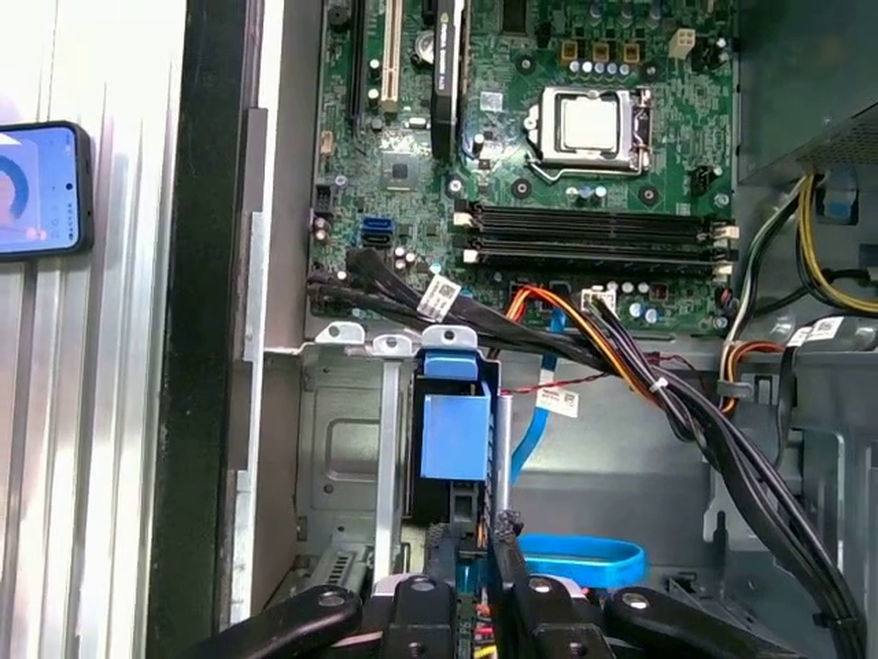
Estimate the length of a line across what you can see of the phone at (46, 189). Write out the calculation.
True size ~ 7.8 cm
Edges: (46, 122), (46, 254)
Apparent size = 254 - 122 = 132 px
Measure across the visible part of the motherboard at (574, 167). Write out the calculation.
True size ~ 24.3 cm
Edges: (317, 167), (731, 167)
Apparent size = 731 - 317 = 414 px
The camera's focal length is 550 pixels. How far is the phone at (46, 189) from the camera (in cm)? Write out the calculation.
Depth = focal length * true size / apparent size = 550 * 7.8 / 132 = 32.5 cm
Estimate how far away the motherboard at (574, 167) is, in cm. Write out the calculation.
Depth = focal length * true size / apparent size = 550 * 24.3 / 414 = 32.3 cm
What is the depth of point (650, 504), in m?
0.326
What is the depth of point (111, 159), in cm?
33.0
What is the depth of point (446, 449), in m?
0.170
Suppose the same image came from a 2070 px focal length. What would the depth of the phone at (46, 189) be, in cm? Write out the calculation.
Depth = focal length * true size / apparent size = 2070 * 7.8 / 132 = 122.3 cm
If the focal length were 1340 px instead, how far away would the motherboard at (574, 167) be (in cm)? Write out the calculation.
Depth = focal length * true size / apparent size = 1340 * 24.3 / 414 = 78.7 cm
